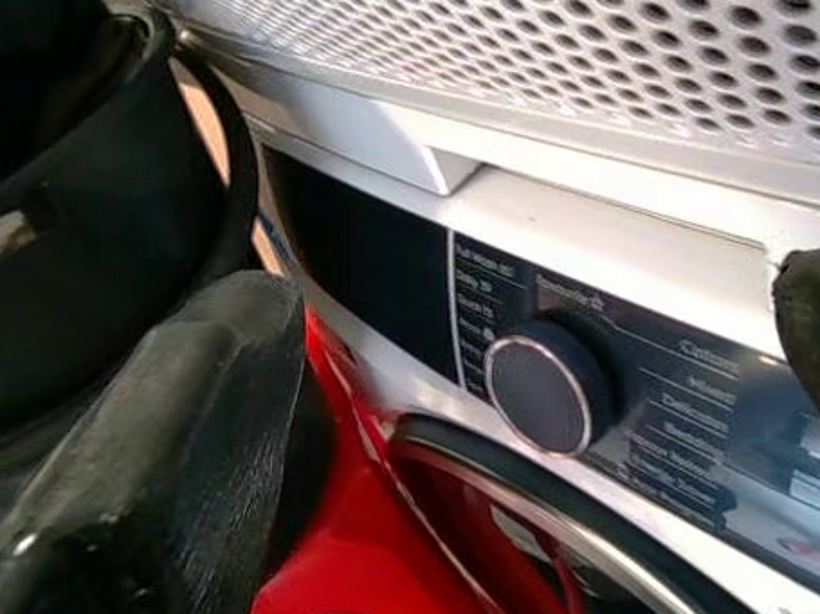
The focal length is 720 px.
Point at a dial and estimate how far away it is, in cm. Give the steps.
Position in the image: (548, 386)
Edge pixels: (500, 339), (599, 437)
Size in the image = √((599 − 500)² + (437 − 339)²) = 139 px
Actual size ≈ 4.6 cm
Distance = focal length × actual size / size in the image = 720 × 4.6 / 139 = 23.8 cm
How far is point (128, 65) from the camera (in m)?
0.282
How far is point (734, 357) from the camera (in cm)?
19.7
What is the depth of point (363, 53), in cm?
20.5
